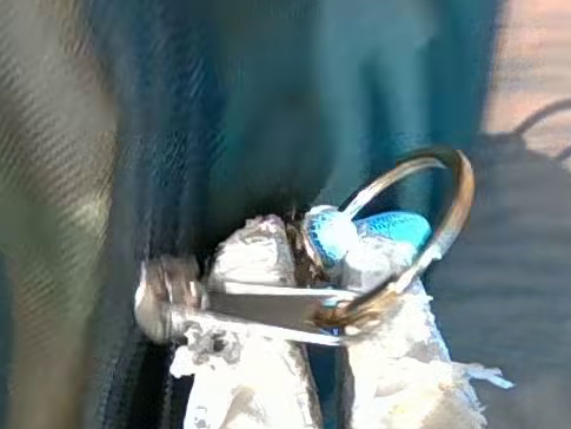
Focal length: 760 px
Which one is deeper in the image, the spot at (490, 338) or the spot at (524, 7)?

the spot at (490, 338)

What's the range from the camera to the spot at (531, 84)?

approximately 24.0 cm

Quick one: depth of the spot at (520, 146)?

approximately 24.8 cm

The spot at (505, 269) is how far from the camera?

approximately 26.4 cm

